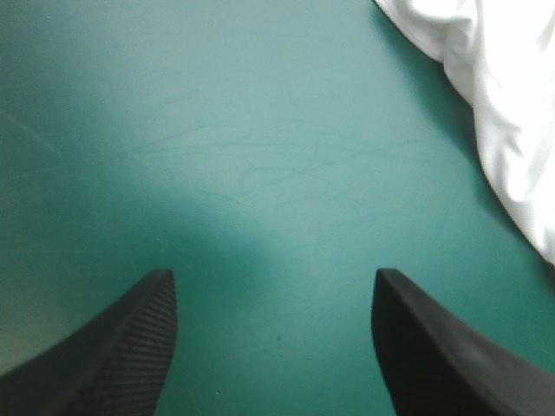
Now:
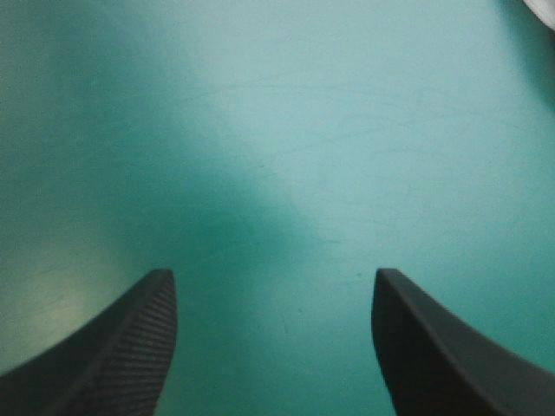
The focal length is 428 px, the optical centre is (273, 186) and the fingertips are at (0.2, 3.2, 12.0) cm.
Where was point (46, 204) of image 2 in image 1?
out of view
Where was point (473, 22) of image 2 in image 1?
[361, 63]
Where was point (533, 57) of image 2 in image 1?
[428, 91]
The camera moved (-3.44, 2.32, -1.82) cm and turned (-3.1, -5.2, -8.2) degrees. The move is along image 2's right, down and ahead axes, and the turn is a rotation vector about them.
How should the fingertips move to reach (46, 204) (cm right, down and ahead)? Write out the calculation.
In image 1: out of view, so can't triangulate
Depth by eye ≈ 23.5 cm
Right of the camera = (x - centre x) × depth / focal length = (46 - 273) × 23.5 / 428 = -12.5 cm
Down from the camera = (y - centre y) × depth / focal length = (204 - 186) × 23.5 / 428 = 1.0 cm
From the fingertips = (right, down, depth) - fingertips = (-12.5, 1.0, 23.5) - (0.2, 3.2, 12.0) = (-12.7, -2.2, 11.5) cm
Between the fingers? no
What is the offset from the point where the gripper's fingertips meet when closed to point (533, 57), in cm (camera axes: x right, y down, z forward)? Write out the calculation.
In image 1: (428, 91)
Lens distortion: small
Corrected for the turn = (428, 91) rotated by (3.1, 5.2, 8.2) degrees = (490, 89)
Parallax in x = 490 - 533 = -43 px
Pixels from centre = 490 - 273 = 217 px
Depth = (focal length × move right - pixels from centre × move ahead) / parallax = (428 × (-3.44) - 217 × (-1.82)) / (-43) = (-1472.32 - (-394.94)) / (-43) = -1077.38 / (-43) = 25.1 cm
Right of the camera ≈ 15.0 cm
Down from the camera ≈ -7.5 cm
From the fingertips = (right, down, depth) - fingertips = (15.0, -7.5, 25.1) - (0.2, 3.2, 12.0) = (14.8, -10.7, 13.1) cm
Between the fingers? no
